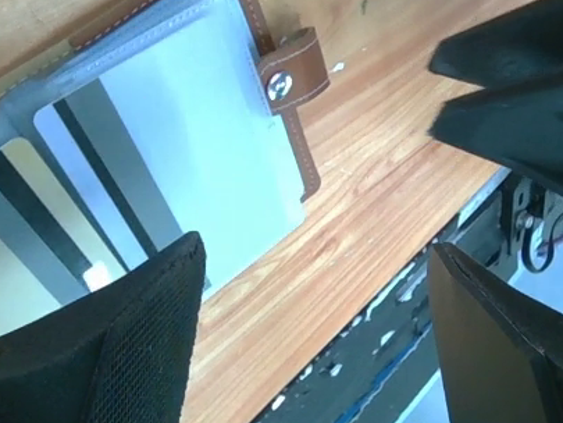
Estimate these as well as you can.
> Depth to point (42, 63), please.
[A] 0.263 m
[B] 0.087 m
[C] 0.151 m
[C]
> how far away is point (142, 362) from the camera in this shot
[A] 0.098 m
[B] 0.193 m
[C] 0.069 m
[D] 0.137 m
[A]
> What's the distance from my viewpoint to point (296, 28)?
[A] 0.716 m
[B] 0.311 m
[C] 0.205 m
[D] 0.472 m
[C]
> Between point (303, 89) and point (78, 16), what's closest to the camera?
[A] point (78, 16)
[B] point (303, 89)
[A]
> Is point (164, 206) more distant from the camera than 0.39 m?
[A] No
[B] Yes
[A]
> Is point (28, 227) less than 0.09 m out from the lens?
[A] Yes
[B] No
[B]
